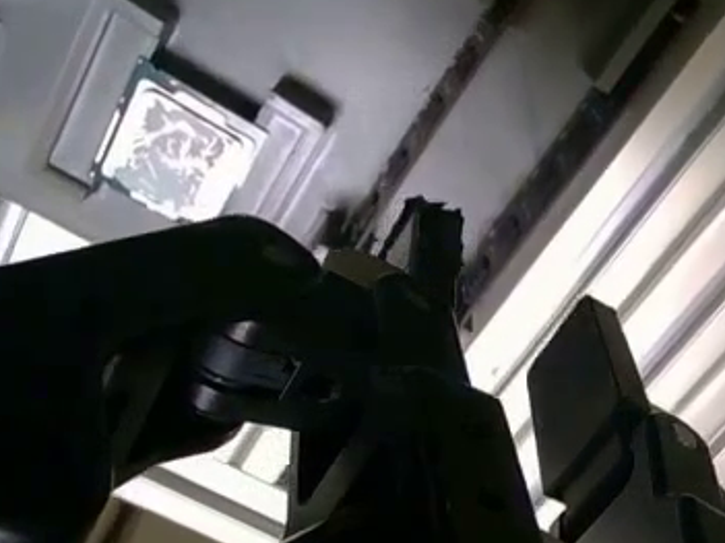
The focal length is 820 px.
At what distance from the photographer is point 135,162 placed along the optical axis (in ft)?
0.767

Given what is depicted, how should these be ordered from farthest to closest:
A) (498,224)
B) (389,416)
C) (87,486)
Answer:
1. (498,224)
2. (389,416)
3. (87,486)

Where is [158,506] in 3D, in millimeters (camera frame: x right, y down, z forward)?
(-74, 87, 307)

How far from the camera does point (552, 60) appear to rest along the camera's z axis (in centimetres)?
22.0

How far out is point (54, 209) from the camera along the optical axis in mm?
255

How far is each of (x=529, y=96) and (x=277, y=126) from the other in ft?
0.226

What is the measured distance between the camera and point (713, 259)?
244 millimetres

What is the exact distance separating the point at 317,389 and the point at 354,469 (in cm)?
1.1

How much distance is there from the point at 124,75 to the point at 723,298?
0.187 metres

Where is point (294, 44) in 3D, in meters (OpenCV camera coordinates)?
(-0.017, -0.060, 0.227)

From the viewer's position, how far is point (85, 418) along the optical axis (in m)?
0.077

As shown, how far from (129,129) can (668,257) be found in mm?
161

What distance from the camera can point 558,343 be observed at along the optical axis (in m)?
0.146

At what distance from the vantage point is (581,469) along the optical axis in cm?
12.0

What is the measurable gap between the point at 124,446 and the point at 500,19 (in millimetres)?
154

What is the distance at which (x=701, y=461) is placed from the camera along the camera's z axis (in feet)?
0.353

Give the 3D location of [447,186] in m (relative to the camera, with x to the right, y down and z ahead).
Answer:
(0.025, -0.024, 0.238)

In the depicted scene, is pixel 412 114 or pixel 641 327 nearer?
pixel 412 114

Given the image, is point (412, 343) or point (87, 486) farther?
point (412, 343)

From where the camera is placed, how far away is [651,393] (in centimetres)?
26.6

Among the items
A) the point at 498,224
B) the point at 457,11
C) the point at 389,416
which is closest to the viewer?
the point at 389,416

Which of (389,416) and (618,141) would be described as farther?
(618,141)
